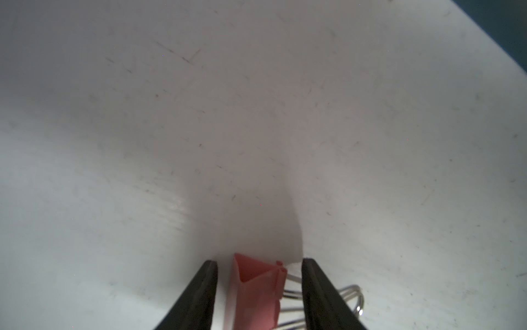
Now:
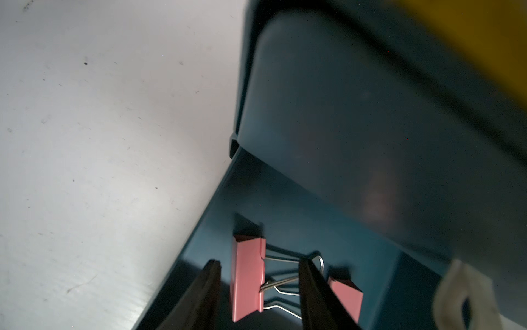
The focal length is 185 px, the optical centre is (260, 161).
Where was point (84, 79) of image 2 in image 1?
out of view
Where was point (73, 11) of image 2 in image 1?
out of view
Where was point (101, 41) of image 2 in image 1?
out of view
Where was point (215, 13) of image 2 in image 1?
out of view
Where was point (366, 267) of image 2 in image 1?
out of view
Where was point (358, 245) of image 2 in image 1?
out of view
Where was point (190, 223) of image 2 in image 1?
out of view
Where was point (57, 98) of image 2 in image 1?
out of view
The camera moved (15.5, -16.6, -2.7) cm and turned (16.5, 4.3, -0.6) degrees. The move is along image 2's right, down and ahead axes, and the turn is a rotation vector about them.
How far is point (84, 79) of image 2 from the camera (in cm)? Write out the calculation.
Match in image 1: out of view, so can't triangulate
Estimated depth ≈ 14.9 cm
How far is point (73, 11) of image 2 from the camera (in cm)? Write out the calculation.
Match in image 1: out of view, so can't triangulate
Estimated depth ≈ 15.4 cm
